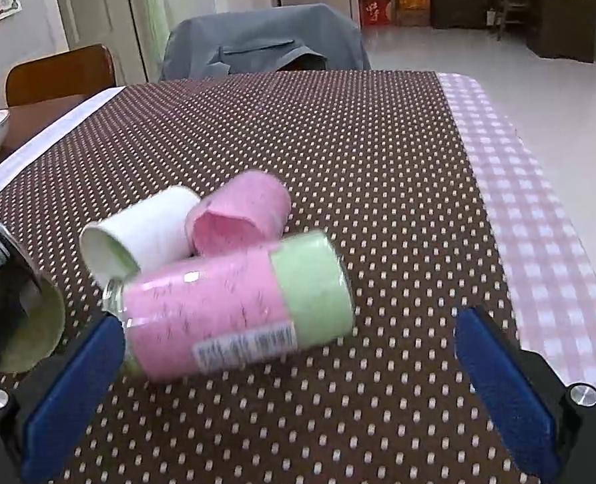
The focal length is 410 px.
> Point to the dotted tablecloth.
<288, 131>
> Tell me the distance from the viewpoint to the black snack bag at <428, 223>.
This image doesn't seem to have a black snack bag in it.
